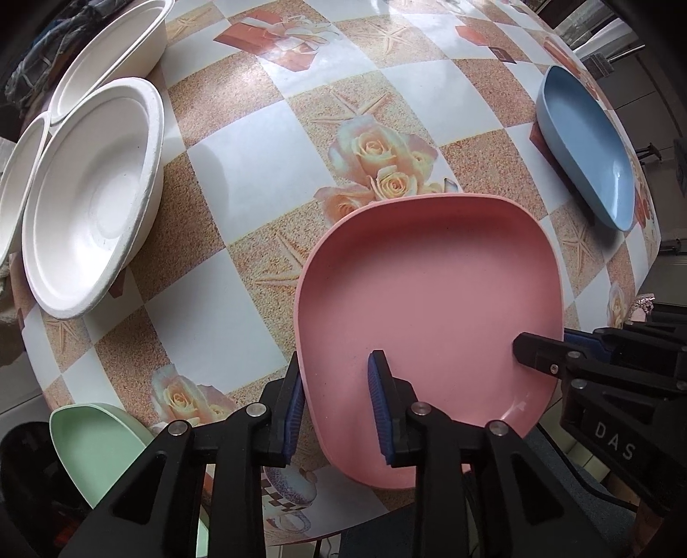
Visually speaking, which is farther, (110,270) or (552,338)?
(552,338)

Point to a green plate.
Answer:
(95, 447)

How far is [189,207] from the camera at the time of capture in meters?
0.138

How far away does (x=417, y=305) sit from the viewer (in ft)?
0.446

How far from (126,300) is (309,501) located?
0.639ft

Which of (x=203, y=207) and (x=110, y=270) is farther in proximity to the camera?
(x=203, y=207)

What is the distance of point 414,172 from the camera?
147 mm

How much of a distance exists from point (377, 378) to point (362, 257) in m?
0.060

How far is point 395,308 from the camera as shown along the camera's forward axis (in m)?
0.135

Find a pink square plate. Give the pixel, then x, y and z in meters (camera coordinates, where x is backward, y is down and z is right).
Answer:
[430,296], at (-0.136, 0.002, 0.049)

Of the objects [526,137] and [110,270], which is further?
[526,137]

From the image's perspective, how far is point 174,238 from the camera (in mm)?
139

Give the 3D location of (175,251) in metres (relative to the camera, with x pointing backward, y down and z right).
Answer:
(-0.140, -0.025, -0.100)

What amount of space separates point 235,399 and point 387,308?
107mm

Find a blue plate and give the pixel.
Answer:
(588, 141)

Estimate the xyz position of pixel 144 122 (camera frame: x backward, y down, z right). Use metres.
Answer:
(-0.117, -0.118, -0.135)

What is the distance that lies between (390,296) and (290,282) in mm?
54

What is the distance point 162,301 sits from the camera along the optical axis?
0.461ft

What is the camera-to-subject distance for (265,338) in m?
0.145

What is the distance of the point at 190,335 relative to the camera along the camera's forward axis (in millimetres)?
141
